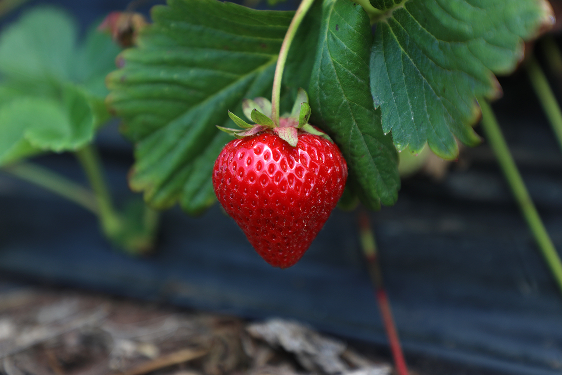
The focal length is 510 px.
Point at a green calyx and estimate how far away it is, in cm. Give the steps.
Position in the image: (267, 123)
Opposite edges: (216, 125), (331, 139)
Size in pixels = √((331 − 216)² + (139 − 125)²) = 116 px
True size ≈ 3.0 cm
Depth = focal length × true size ÷ size in pixels = 510 × 3.0 ÷ 116 = 13.2 cm
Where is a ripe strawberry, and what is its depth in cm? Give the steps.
Position in the image: (280, 182)
Opposite edges: (266, 101), (283, 267)
Size in pixels = √((283 − 266)² + (267 − 101)²) = 167 px
True size ≈ 4.3 cm
Depth = focal length × true size ÷ size in pixels = 510 × 4.3 ÷ 167 = 13.1 cm
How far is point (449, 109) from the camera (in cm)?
12.6
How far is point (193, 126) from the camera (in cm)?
16.5
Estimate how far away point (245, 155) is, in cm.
13.0
